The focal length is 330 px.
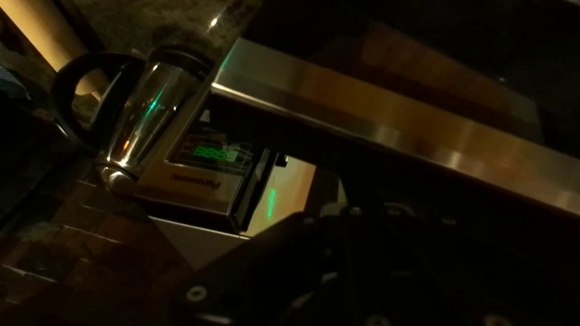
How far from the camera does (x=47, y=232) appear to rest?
25.58 inches

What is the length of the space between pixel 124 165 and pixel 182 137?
0.663 ft

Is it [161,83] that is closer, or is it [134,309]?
[161,83]

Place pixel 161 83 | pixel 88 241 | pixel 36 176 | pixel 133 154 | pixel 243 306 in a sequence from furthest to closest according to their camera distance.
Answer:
pixel 36 176 → pixel 88 241 → pixel 161 83 → pixel 133 154 → pixel 243 306

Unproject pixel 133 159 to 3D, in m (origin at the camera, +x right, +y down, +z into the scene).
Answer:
(-0.222, -0.007, 0.465)

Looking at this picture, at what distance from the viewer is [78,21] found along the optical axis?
21.95 inches

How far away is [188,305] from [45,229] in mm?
739

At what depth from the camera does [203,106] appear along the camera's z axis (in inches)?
12.93

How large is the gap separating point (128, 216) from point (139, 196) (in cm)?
46.7

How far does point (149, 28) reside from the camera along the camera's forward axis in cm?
52.9

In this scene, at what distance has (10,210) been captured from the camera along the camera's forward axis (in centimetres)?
65.9

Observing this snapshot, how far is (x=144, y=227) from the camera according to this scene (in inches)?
26.22

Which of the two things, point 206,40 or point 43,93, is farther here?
point 43,93

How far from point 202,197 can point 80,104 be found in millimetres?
545

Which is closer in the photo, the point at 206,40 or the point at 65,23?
the point at 206,40

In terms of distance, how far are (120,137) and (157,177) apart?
0.237m

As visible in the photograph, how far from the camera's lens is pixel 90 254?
628 mm

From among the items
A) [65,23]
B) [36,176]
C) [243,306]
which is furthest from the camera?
[36,176]

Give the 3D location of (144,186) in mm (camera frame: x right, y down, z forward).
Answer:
(-122, 18, 273)

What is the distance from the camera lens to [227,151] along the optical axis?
0.291 meters

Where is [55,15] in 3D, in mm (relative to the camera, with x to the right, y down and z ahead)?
(-388, -244, 544)

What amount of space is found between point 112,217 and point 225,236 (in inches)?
19.79

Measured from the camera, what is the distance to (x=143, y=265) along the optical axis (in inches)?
24.37
